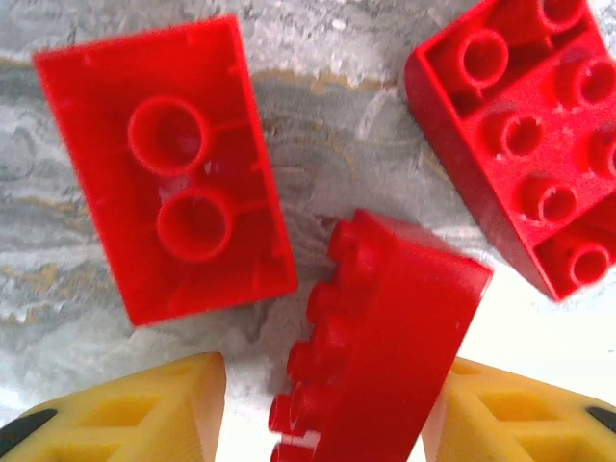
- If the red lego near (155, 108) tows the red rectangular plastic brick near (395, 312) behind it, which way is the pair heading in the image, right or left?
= left
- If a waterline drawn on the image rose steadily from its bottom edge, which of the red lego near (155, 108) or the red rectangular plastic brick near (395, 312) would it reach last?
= the red lego
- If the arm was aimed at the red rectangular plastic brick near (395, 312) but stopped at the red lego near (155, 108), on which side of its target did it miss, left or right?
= left
